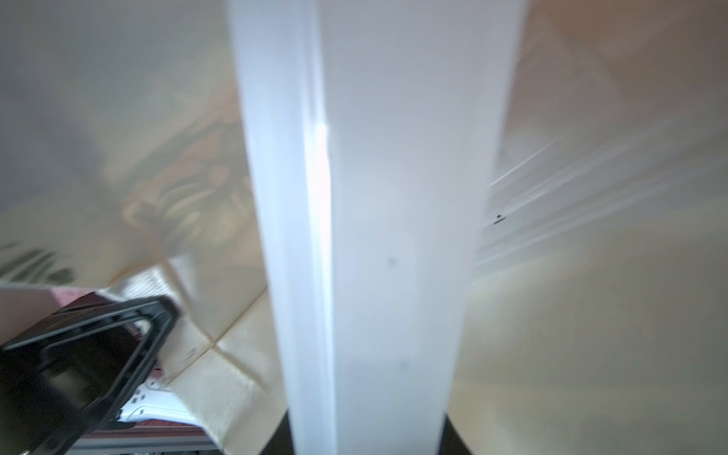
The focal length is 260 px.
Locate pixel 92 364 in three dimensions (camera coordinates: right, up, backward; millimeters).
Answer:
(-160, -79, -152)

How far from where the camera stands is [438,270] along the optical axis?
5.1 centimetres

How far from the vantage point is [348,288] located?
4.9cm

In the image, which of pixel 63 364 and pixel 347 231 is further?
pixel 63 364

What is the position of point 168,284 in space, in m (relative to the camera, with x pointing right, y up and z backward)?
(-0.112, -0.034, -0.150)

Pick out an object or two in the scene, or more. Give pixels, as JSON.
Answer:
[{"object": "pencil case", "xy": [394, 196]}]

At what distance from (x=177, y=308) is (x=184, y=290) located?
0.034 feet

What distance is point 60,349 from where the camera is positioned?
0.144 metres

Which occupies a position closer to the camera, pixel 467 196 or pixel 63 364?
pixel 467 196

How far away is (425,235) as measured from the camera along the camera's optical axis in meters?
0.050

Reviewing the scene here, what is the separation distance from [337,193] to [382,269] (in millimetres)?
16

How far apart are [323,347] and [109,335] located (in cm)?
17.8

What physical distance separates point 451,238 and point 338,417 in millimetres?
41

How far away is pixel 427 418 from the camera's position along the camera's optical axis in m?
0.065

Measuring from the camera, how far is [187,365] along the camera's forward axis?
170mm

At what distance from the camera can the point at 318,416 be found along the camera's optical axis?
7.1cm

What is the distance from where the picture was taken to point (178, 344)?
164mm
